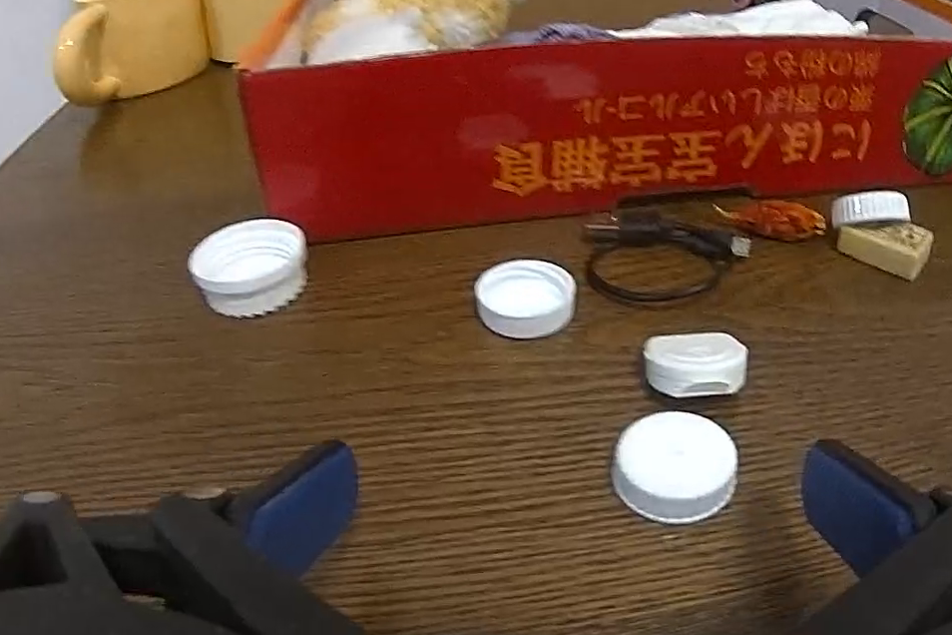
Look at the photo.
Operator: Starting from the centre of the picture, which direction leads toward the round white ribbed bottle cap at <672, 460>, left or right?
a. left
b. right
Robot: b
Operator: If this picture were rotated 180 degrees, would the plush toy end up to the right or left of the round white ribbed bottle cap at <672, 460>?
a. right
b. left
Robot: a
Operator: If this photo were rotated 180 degrees, which would then sit nearer the top edge, the round white ribbed bottle cap at <672, 460> or the plush toy?
a. the round white ribbed bottle cap
b. the plush toy
Robot: a
